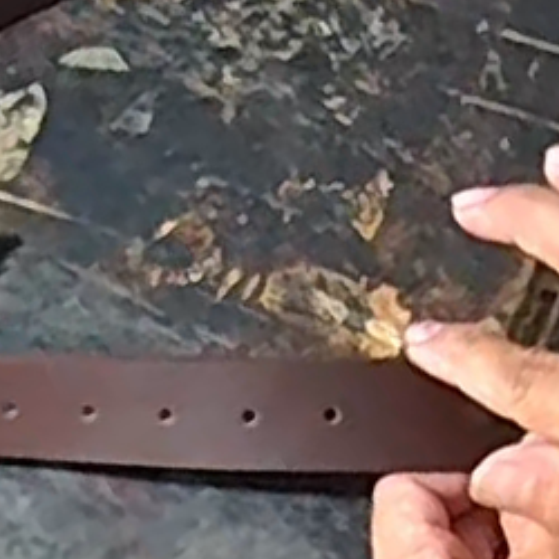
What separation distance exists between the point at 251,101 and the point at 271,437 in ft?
0.586

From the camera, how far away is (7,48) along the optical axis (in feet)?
1.821

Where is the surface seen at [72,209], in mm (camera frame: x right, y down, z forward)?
(-78, -27, 505)

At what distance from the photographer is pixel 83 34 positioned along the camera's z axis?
55.8 cm

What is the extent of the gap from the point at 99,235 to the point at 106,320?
38mm

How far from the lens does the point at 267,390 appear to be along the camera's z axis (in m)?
0.402

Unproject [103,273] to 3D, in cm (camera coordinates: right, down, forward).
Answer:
(-6.4, -0.2, 48.6)

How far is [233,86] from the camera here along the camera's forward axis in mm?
542

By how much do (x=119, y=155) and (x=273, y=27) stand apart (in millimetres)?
92

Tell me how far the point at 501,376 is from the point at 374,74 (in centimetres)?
20.6

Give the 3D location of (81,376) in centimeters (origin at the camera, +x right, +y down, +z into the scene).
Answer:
(-6.0, 2.9, 40.9)

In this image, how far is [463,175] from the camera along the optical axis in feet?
1.683

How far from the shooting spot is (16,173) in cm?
51.6

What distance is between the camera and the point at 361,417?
0.402 meters

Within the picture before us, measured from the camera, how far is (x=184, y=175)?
0.514 metres

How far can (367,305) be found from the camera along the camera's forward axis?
480mm

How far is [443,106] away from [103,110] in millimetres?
136
